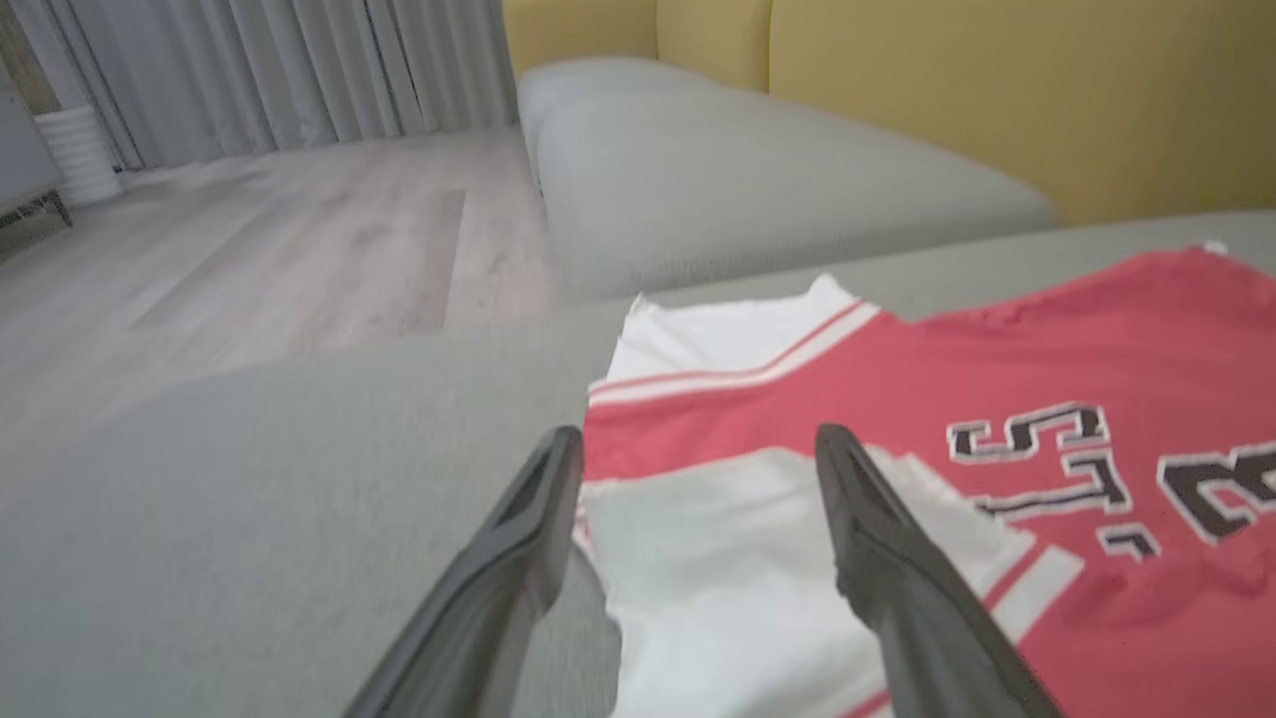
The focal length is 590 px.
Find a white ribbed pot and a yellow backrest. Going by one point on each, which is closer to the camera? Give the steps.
White ribbed pot: pixel (68, 128), depth ≈ 211.1 cm
Yellow backrest: pixel (1136, 72), depth ≈ 60.5 cm
Comparison: 60.5 < 211.1
Closer to the camera: yellow backrest
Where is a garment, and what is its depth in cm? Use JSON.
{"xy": [1153, 419], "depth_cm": 23.2}
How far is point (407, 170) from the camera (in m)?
2.43
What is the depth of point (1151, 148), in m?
0.62
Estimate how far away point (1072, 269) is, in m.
0.39
